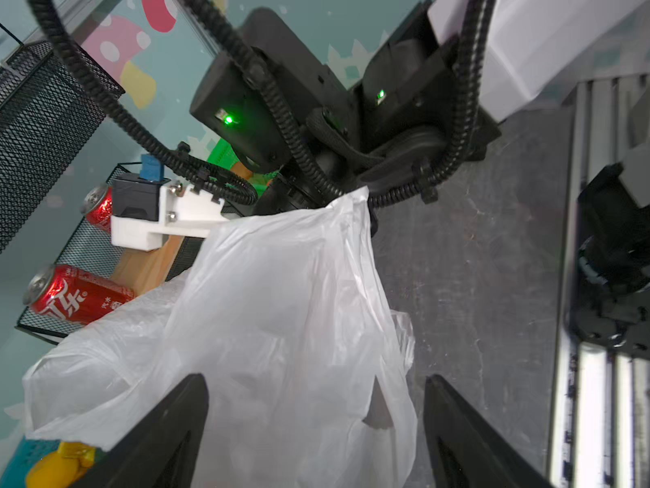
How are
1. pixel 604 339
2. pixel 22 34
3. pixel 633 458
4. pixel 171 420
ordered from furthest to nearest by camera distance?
1. pixel 22 34
2. pixel 604 339
3. pixel 633 458
4. pixel 171 420

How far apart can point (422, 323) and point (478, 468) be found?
365 millimetres

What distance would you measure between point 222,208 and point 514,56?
0.616ft

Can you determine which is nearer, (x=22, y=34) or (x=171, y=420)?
(x=171, y=420)

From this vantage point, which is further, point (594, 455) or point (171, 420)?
point (594, 455)

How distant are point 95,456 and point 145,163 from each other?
1.668 feet

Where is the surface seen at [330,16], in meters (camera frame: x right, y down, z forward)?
(0.009, -0.415, 0.522)

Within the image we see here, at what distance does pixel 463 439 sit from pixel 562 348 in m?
0.370

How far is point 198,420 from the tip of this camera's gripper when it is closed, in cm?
3.7

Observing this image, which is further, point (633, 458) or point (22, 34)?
point (22, 34)

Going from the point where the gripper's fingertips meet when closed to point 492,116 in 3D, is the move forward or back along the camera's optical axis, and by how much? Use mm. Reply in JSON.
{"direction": "forward", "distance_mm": 48}

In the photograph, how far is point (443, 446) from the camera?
0.269 ft

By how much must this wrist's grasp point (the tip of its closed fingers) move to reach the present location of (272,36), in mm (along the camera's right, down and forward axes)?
(-21, -144, 36)

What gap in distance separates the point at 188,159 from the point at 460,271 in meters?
0.392

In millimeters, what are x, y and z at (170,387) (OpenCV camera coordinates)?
(-60, 52, 105)

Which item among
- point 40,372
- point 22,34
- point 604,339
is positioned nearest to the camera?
point 40,372

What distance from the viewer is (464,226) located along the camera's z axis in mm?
448

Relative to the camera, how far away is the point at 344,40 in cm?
55.2

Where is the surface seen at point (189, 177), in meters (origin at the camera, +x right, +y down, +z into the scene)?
(-0.092, -0.043, 0.180)

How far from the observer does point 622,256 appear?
286 millimetres

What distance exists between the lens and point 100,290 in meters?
0.372

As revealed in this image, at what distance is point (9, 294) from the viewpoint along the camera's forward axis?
448 millimetres

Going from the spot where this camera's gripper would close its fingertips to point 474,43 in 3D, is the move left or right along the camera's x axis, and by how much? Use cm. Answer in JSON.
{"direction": "right", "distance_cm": 6.7}

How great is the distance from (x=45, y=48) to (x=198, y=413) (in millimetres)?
593

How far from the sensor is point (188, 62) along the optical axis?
2.069 feet

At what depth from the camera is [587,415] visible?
12.09 inches

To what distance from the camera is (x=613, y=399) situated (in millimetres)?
306
